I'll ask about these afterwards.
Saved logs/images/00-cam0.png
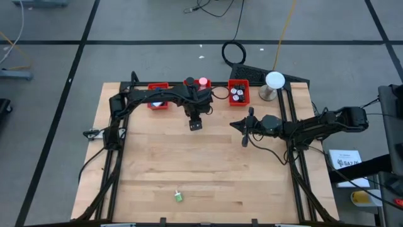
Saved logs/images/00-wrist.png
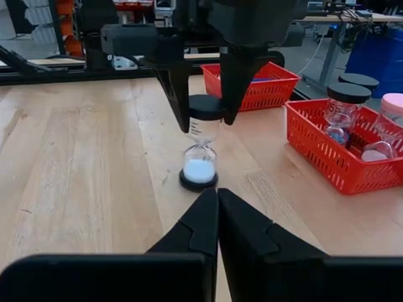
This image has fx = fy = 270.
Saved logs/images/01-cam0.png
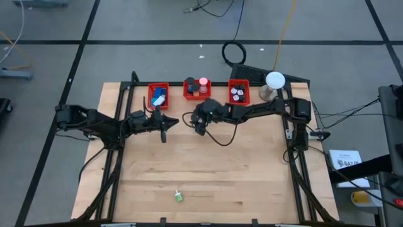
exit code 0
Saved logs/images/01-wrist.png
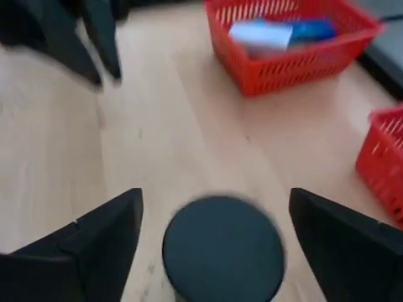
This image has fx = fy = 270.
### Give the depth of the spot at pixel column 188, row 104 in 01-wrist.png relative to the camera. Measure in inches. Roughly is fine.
10 inches, roughly.

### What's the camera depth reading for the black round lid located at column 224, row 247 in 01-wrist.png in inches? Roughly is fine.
It's roughly 4 inches from the lens.

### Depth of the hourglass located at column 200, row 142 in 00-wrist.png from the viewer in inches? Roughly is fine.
It's roughly 11 inches from the lens.

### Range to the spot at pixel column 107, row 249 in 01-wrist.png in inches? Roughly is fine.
3 inches.

